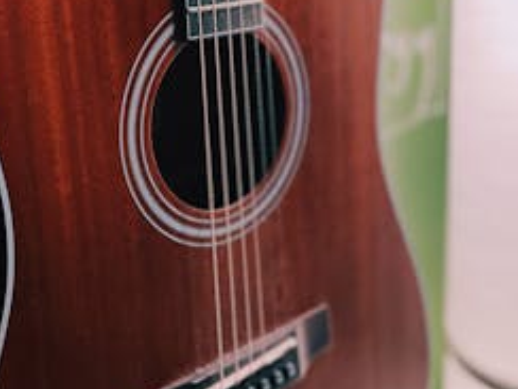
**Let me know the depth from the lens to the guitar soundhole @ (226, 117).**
about 60.9 centimeters

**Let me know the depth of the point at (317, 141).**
about 65.7 centimeters

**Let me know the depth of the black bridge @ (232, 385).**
about 60.8 centimeters

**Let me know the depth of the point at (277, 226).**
about 63.5 centimeters

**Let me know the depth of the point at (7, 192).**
about 52.3 centimeters

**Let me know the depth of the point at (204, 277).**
about 60.0 centimeters

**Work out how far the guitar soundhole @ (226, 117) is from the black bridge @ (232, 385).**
about 15.4 centimeters

